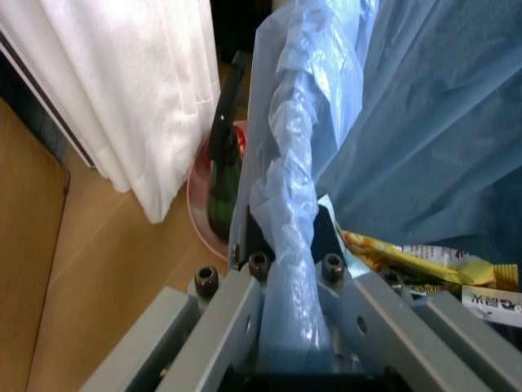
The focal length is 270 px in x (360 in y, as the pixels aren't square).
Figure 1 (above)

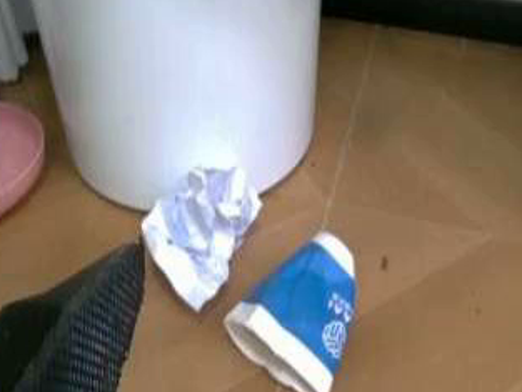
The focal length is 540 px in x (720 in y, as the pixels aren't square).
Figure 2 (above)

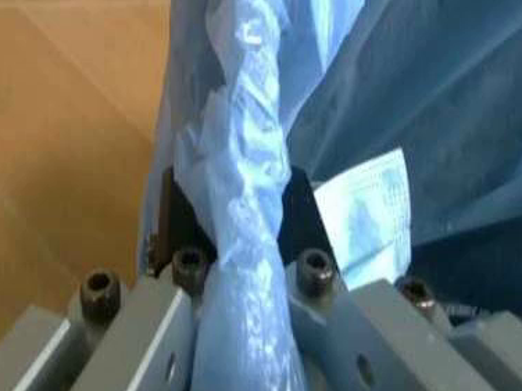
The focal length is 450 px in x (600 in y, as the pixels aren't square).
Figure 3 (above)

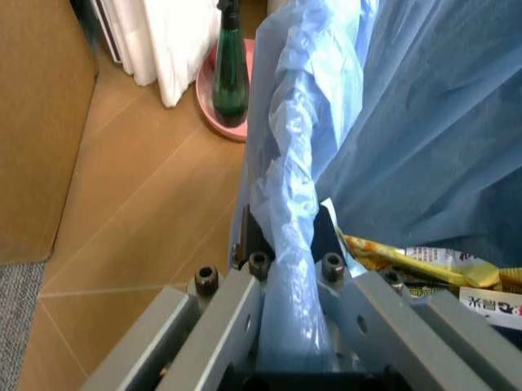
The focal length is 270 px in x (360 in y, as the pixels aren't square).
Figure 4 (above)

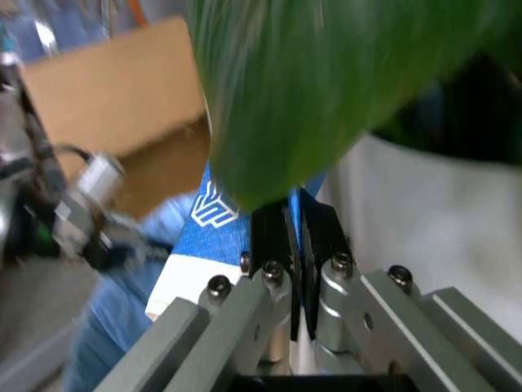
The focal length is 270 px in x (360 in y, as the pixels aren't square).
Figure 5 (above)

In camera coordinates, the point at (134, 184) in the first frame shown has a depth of 14.5 inches.
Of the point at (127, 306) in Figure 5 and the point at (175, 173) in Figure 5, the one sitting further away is the point at (175, 173) in Figure 5.
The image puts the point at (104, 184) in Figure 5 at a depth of 12.3 inches.
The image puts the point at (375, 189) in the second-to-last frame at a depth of 8.5 inches.
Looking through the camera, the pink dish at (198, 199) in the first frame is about 18.0 inches away.
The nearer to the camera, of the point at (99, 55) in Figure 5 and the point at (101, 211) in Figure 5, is the point at (101, 211) in Figure 5.
